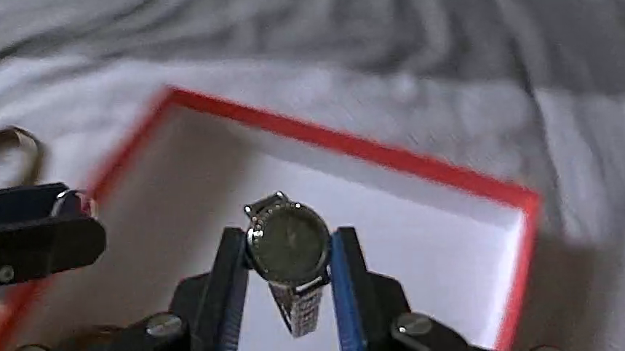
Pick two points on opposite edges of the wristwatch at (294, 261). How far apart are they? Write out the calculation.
Physical size ~ 2.1 cm
Opposite edges: (260, 277), (331, 245)
Size in the image = sqrt((331 - 260)**2 + (277 - 245)**2) = 78 px
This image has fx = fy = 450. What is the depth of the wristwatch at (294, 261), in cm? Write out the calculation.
Depth = focal length * physical size / size in the image = 450 * 2.1 / 78 = 12.1 cm
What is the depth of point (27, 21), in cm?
39.6
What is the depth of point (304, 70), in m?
0.30
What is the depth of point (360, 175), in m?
0.23
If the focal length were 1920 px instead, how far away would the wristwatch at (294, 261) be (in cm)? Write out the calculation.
Depth = focal length * physical size / size in the image = 1920 * 2.1 / 78 = 51.7 cm
